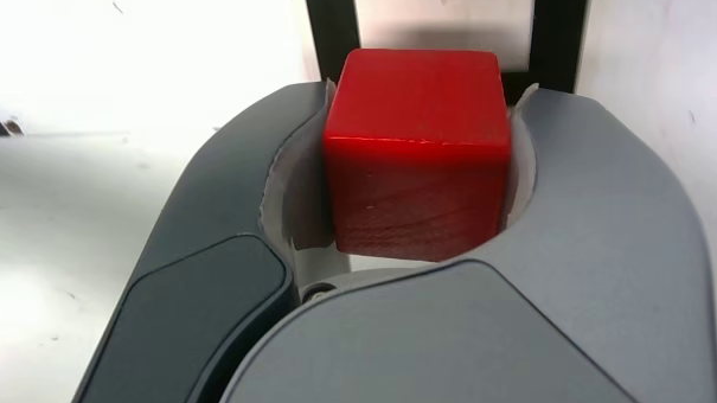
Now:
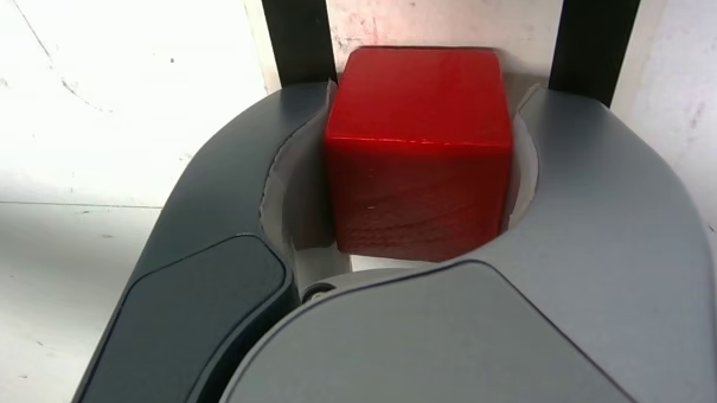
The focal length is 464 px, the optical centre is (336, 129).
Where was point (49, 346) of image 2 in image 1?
[80, 300]
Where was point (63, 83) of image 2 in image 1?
[113, 2]
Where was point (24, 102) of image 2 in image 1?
[76, 25]
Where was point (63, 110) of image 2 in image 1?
[111, 31]
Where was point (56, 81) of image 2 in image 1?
[106, 0]
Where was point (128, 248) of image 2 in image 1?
[162, 179]
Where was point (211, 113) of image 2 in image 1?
[245, 24]
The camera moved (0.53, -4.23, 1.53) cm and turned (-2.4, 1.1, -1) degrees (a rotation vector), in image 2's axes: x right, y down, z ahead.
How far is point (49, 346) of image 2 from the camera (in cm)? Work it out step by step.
In image 1: (80, 300)
Lens distortion: small
Without the rotation = (80, 300) rotated by (2.4, -1.1, 1) degrees = (69, 275)
Disparity in y = 275 - 346 = -71 px
Pixels from centre = 275 - 129 = 146 px
Depth = (focal length * move down - pixels from centre * move ahead) / disparity = (464 * (-4.23) - 146 * 1.53) / (-71) = (-1962.72 - 223.38) / (-71) = -2186.1 / (-71) = 30.8 cm
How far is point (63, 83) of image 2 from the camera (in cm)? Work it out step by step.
In image 1: (113, 2)
Lens distortion: small
Without the rotation = (113, 2) rotated by (2.4, -1.1, 1) degrees = (101, -25)
Disparity in y = -25 - 83 = -108 px
Pixels from centre = -25 - 129 = -154 px
Depth = (focal length * move down - pixels from centre * move ahead) / disparity = (464 * (-4.23) - (-154) * 1.53) / (-108) = (-1962.72 - (-235.62)) / (-108) = -1727.1 / (-108) = 16.0 cm
